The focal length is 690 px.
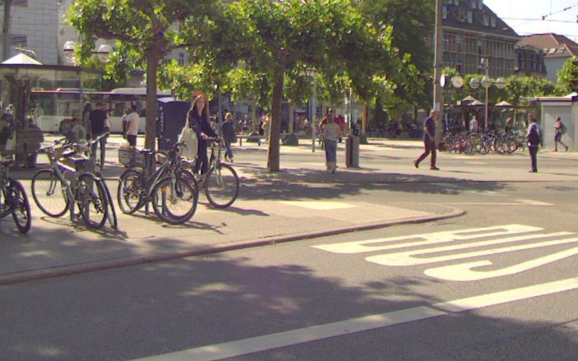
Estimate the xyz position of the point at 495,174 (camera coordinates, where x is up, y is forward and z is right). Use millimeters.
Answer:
(198, 18942, 5342)

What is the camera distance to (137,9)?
52.6 ft

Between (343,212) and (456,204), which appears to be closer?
(343,212)

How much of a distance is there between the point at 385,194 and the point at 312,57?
8.68 meters

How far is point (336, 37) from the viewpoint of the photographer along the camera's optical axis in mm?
18905

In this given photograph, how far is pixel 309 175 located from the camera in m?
17.5

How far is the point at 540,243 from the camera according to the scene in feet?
29.1

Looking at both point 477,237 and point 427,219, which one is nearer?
point 477,237

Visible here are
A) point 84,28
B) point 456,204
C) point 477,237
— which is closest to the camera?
point 477,237

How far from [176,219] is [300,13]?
9756 millimetres

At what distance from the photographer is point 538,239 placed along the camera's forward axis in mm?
9163

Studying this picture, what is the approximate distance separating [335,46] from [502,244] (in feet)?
36.2

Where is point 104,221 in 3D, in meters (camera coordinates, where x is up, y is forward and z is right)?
(-0.53, 9.03, -2.47)

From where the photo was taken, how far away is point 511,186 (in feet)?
53.3

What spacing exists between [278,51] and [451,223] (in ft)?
31.6

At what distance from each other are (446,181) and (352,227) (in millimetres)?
7681

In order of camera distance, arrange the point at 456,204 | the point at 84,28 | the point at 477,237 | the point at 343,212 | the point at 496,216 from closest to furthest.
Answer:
the point at 477,237
the point at 343,212
the point at 496,216
the point at 456,204
the point at 84,28

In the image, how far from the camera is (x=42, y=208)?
9484mm

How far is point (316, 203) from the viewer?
1168 centimetres

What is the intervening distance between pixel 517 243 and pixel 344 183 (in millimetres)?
7022

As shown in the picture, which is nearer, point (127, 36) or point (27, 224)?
point (27, 224)

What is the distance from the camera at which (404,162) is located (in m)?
22.3

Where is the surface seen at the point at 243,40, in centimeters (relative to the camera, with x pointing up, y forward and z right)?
(396, 1989, -133)
